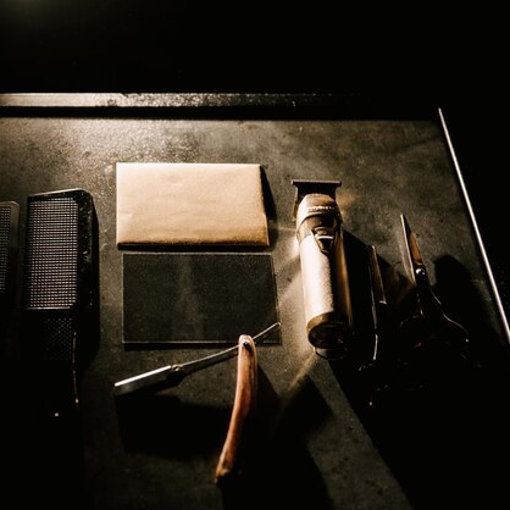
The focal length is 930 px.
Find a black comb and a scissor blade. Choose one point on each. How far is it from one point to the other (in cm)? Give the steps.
Black comb: at (56, 294), depth ≈ 80.5 cm
Scissor blade: at (413, 249), depth ≈ 80.5 cm
Gap in the image plane ≈ 31.1 cm
Depth gap = 80.5 − 80.5 = 0.0 cm
Distance = √(gap in the image plane² + depth gap²) = √(31.1² + 0.0²) = 31.1 cm
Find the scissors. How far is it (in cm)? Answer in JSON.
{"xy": [430, 316], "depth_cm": 77.3}
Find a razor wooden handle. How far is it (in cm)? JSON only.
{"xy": [239, 411], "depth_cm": 73.0}
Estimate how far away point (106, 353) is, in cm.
79.1
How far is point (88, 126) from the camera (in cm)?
90.3
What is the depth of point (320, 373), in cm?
78.8
